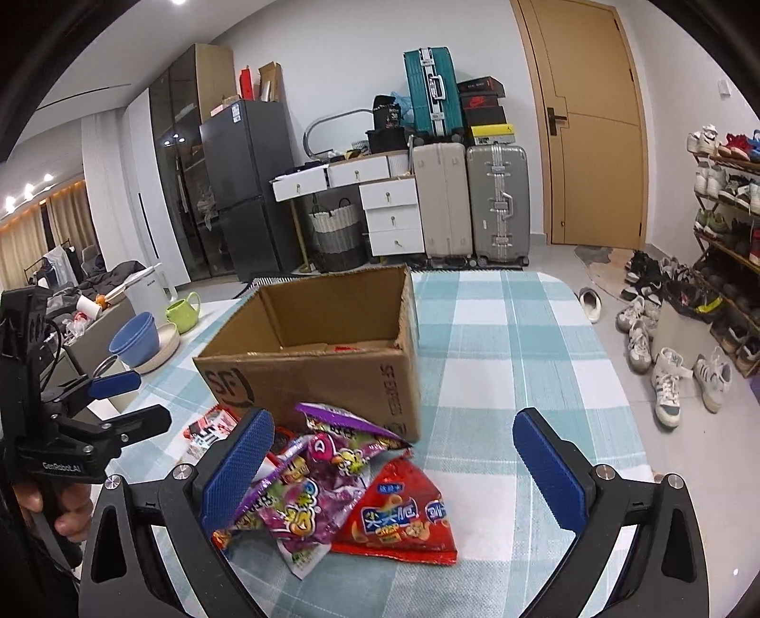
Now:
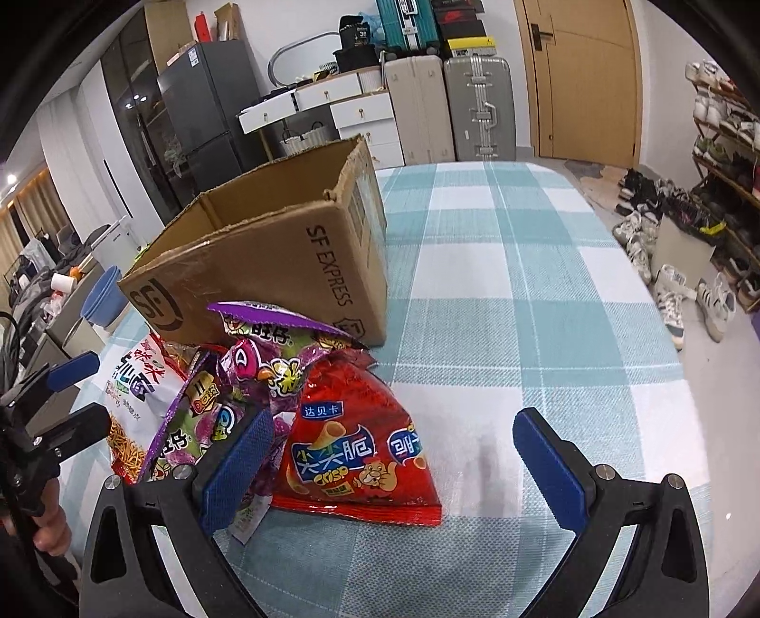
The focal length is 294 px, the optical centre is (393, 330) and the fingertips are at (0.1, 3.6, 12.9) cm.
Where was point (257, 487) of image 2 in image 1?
[321, 537]
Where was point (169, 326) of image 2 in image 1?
[238, 404]
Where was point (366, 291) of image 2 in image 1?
[413, 406]
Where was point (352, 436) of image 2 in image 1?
[405, 504]
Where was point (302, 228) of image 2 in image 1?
[377, 365]
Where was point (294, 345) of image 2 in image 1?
[357, 440]
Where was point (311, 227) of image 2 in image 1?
[383, 365]
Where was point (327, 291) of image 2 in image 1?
[385, 405]
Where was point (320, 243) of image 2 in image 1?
[388, 376]
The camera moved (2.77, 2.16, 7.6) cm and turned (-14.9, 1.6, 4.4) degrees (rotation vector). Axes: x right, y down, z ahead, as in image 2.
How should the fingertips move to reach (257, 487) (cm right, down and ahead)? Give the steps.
Same point in image 1: (321, 537)
Lens distortion: too large to triangulate
Depth by eye ≈ 14.0 cm
Right of the camera ≈ -7.9 cm
Down from the camera ≈ 9.1 cm
From the fingertips = (right, down, depth) − fingertips = (-7.9, 9.1, 14.0) − (0.1, 3.6, 12.9) = (-8.0, 5.5, 1.1) cm
If I closed now, would that point be between the fingertips? no
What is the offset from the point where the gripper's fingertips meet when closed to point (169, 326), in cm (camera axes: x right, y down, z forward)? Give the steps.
Same point in image 1: (238, 404)
Lens distortion: too large to triangulate
Depth by eye ≈ 19.6 cm
Right of the camera ≈ -19.0 cm
Down from the camera ≈ -0.4 cm
From the fingertips = (right, down, depth) − fingertips = (-19.0, -0.4, 19.6) − (0.1, 3.6, 12.9) = (-19.1, -4.0, 6.7) cm
If I closed now, would that point be between the fingertips? no
